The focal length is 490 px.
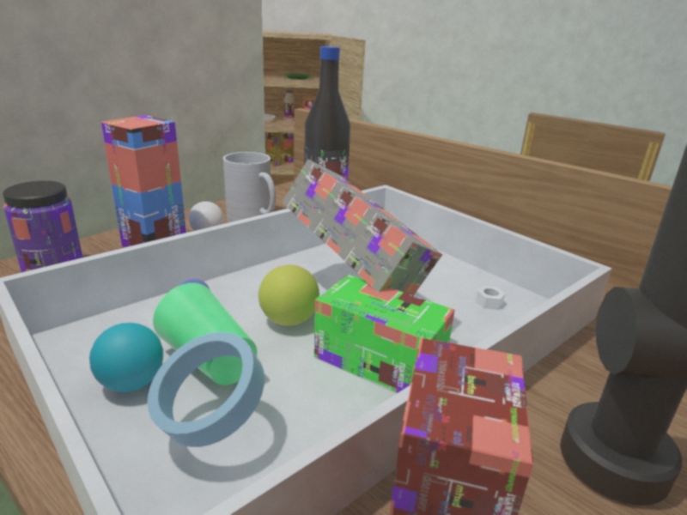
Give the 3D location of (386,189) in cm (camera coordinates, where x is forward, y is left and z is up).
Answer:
(87.1, -7.7, 12.1)

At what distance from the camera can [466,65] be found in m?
2.613

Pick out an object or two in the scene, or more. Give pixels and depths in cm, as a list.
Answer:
- mug (248, 185): 84.1 cm
- box (144, 178): 66.9 cm
- ball (205, 215): 79.8 cm

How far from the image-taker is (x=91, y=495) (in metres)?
0.300

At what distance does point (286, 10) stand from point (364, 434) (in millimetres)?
2477

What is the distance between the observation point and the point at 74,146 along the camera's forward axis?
873 millimetres

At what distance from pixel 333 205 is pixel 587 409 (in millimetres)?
340

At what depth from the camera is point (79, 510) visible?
371 mm

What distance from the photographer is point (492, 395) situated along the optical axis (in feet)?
0.902

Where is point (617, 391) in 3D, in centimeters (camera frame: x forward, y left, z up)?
(39.1, -21.8, -10.7)

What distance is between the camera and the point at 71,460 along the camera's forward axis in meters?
0.330

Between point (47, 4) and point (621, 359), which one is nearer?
point (621, 359)

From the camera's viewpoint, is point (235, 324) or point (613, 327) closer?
point (613, 327)

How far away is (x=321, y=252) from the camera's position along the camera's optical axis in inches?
30.98

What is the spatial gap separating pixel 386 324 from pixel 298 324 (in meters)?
0.150

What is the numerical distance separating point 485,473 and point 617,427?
21.6 centimetres

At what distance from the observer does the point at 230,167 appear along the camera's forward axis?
833mm

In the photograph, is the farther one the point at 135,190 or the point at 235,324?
the point at 135,190
